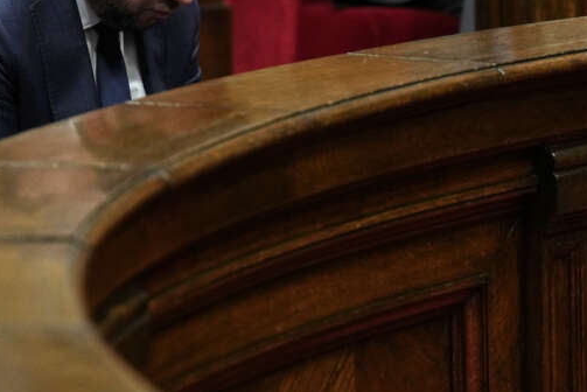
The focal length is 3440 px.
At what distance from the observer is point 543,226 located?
11.9 ft

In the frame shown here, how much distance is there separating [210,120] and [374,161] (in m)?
0.34

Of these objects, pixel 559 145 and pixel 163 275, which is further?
pixel 559 145

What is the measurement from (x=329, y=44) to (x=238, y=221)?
208 inches

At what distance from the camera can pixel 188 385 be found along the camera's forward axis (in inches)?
107

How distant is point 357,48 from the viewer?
7.95 meters

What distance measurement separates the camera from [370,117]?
9.95 ft

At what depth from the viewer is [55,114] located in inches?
160

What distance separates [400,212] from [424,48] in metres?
0.39

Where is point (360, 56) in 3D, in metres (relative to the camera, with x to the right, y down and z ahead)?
(0.07, -0.14, 3.48)

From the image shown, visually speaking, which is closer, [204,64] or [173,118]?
[173,118]

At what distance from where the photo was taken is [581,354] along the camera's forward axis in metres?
3.78

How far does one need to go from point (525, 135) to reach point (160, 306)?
1.02 m

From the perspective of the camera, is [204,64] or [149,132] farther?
[204,64]

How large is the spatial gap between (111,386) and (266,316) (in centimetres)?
139

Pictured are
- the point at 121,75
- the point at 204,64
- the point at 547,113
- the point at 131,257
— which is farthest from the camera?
the point at 204,64

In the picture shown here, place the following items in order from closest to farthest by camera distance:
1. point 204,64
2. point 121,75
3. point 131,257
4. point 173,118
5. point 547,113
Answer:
point 131,257, point 173,118, point 547,113, point 121,75, point 204,64

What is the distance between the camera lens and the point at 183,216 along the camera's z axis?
8.51 ft

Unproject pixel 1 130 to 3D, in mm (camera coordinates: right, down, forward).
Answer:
(-338, -76, 3998)

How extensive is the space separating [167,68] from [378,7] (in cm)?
360

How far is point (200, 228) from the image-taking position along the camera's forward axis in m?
2.64

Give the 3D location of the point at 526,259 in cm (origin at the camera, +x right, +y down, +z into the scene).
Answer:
(25, 7, 367)

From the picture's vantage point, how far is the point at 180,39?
176 inches
